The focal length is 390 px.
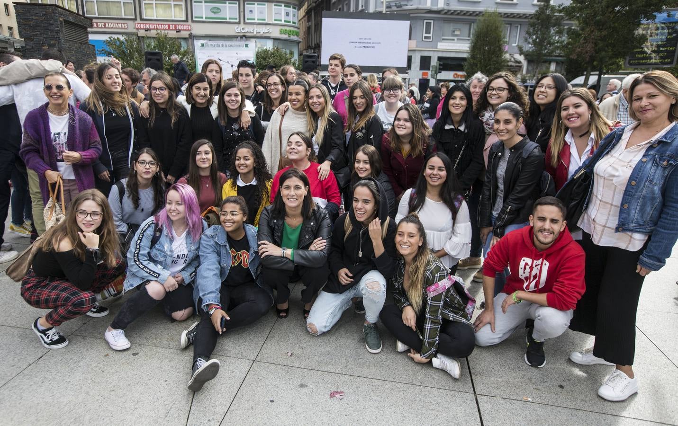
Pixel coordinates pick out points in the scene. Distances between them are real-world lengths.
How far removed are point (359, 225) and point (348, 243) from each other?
17 centimetres

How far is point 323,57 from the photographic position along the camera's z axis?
1260 cm

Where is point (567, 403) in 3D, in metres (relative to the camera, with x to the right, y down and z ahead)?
(1.39, 1.16, 2.39)

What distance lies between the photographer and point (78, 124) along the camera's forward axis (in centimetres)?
383

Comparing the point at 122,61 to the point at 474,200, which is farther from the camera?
the point at 122,61

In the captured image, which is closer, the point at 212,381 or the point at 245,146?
the point at 212,381

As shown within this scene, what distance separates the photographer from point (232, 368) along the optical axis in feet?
8.63

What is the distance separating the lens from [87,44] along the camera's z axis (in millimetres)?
12570

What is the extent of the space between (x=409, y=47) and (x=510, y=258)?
127 ft

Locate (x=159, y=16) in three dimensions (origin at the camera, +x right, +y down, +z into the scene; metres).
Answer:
(-17.19, -18.90, 37.72)

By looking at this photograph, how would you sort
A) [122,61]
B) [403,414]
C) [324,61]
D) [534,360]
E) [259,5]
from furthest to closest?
[259,5] > [122,61] > [324,61] > [534,360] > [403,414]

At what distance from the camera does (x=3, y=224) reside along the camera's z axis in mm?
4148

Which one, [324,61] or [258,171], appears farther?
[324,61]

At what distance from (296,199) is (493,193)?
1.70 m

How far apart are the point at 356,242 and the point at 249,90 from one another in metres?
3.27

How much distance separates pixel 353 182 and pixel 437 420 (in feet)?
7.18

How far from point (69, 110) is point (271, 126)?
1948 millimetres

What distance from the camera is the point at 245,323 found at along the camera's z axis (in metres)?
2.99

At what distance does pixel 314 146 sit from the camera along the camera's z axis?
4270mm

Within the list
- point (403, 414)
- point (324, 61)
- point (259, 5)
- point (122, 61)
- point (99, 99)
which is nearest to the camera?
point (403, 414)

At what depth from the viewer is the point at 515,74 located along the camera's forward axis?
35.6 metres

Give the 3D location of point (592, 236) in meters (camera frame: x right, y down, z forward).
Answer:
(1.66, 0.15, 2.58)

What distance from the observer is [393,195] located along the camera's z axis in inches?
153
